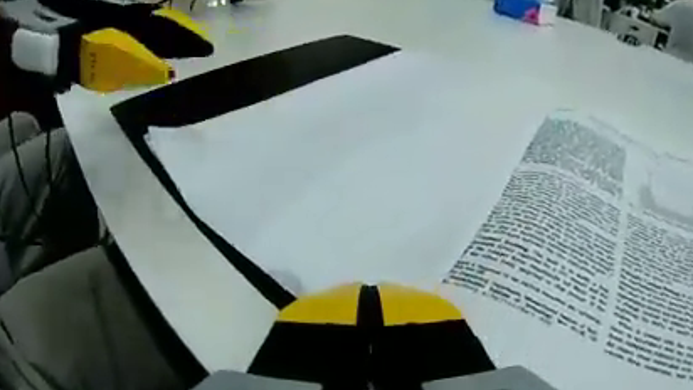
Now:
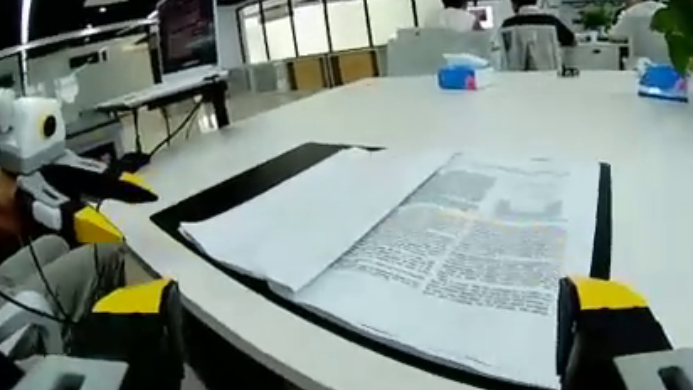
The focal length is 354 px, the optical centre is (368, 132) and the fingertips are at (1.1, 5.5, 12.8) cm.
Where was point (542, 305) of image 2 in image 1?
out of view
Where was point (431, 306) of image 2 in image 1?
[628, 379]
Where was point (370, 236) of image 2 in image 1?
[497, 218]
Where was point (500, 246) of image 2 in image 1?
[671, 266]
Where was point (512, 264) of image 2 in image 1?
out of view
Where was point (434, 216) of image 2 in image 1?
[574, 193]
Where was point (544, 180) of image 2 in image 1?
[674, 167]
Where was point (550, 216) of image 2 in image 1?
out of view
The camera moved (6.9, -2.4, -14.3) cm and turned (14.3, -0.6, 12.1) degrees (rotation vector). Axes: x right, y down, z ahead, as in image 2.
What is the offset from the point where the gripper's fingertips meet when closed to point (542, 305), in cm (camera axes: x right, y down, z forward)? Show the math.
In image 1: out of view, so can't triangulate
Depth by eye ≈ 17.4 cm
Right of the camera ≈ 10.3 cm
Down from the camera ≈ 10.3 cm
Offset = (right, down, depth) − fingertips = (10.3, 10.3, 17.4) − (1.1, 5.5, 12.8) = (9.2, 4.8, 4.6) cm
Would the fingertips close on that exact spot? no
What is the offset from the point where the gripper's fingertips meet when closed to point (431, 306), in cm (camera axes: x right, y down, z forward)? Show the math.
In image 1: (628, 379)
Lens distortion: too large to triangulate
Depth by eye ≈ 19.5 cm
Right of the camera ≈ 3.8 cm
Down from the camera ≈ 10.6 cm
Offset = (right, down, depth) − fingertips = (3.8, 10.6, 19.5) − (1.1, 5.5, 12.8) = (2.7, 5.1, 6.7) cm
Would the fingertips close on that exact spot? no
